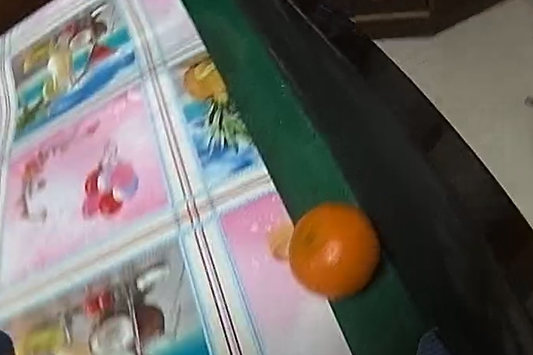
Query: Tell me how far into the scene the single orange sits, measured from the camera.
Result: 16.4 cm
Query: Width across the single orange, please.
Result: 3.4 cm
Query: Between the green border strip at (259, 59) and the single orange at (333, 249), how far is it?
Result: 17.1 cm
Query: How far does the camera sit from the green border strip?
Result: 29.7 cm
